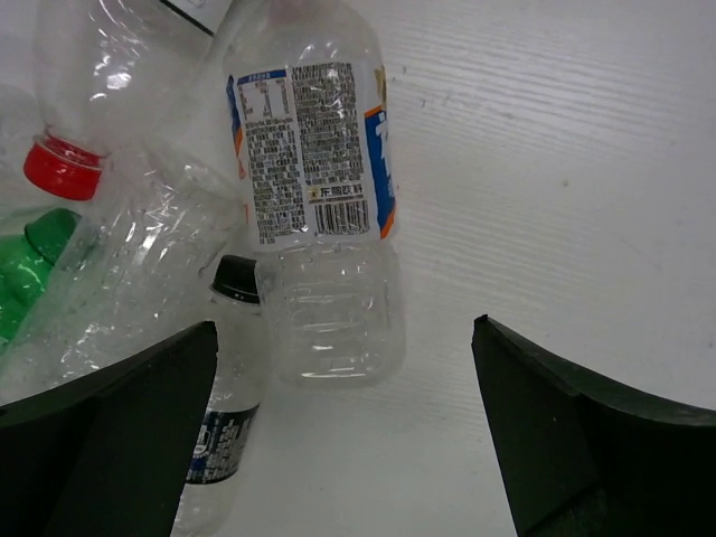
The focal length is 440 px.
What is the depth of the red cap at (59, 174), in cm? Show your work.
Actual size ~ 2.5 cm
Edges: (52, 192), (73, 145)
Size in pixels = sqrt((73 - 52)**2 + (192 - 145)**2) = 51 px
Distance = focal length * actual size / size in pixels = 440 * 2.5 / 51 = 21.6 cm
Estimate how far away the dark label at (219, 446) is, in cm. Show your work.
Actual size ~ 3.8 cm
Edges: (207, 484), (231, 412)
Size in pixels = sqrt((231 - 207)**2 + (484 - 412)**2) = 76 px
Distance = focal length * actual size / size in pixels = 440 * 3.8 / 76 = 22.0 cm
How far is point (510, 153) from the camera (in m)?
0.229
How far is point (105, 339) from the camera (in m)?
0.234
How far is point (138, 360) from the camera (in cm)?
10.6
